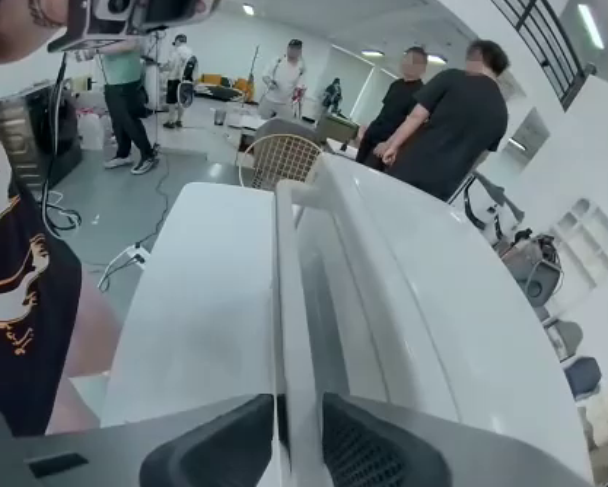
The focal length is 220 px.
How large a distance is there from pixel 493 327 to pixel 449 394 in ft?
0.287

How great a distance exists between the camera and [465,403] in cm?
6.9

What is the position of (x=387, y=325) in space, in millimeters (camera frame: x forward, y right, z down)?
(95, 40, 38)

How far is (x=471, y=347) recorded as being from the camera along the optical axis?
0.096 m

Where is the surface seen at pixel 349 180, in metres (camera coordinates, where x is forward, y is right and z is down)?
(0.175, 0.036, -0.051)

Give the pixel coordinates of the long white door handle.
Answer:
(296, 339)

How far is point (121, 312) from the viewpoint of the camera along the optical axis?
2.539 ft

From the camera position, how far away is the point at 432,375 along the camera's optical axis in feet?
0.248

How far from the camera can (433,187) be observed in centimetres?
90.8

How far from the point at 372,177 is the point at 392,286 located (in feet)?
0.452

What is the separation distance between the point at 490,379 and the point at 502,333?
0.188 ft

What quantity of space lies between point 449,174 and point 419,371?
3.421 ft

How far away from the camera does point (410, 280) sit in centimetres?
11.2

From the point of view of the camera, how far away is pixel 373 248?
122 mm

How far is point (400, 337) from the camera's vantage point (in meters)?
0.087
